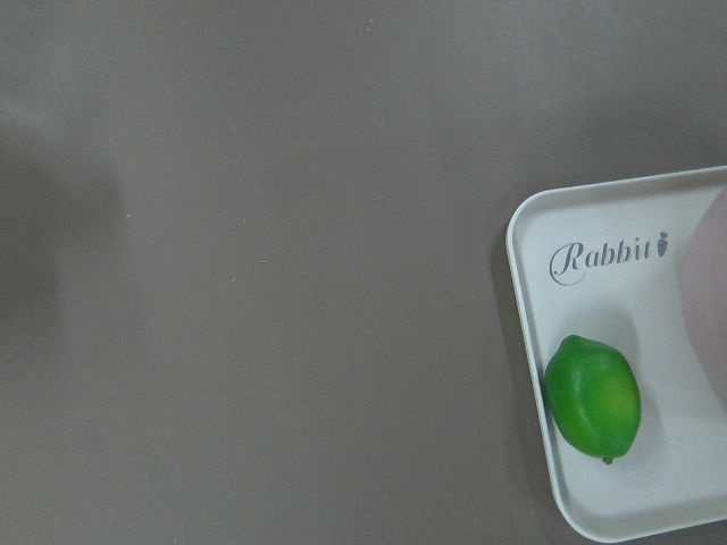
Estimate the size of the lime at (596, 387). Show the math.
Actual size ≈ 6.1 cm
Opposite edges: (572, 445), (613, 349)
Size in the image = √((613 − 572)² + (445 − 349)²) = 104 px
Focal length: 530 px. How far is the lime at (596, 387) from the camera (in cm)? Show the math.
Distance from the camera = focal length × actual size ÷ size in the image = 530 × 6.1 ÷ 104 = 31.1 cm
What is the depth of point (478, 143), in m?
0.365
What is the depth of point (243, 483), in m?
0.323
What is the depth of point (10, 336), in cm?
32.5
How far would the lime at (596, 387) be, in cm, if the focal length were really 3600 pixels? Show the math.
Distance from the camera = focal length × actual size ÷ size in the image = 3600 × 6.1 ÷ 104 = 211.2 cm
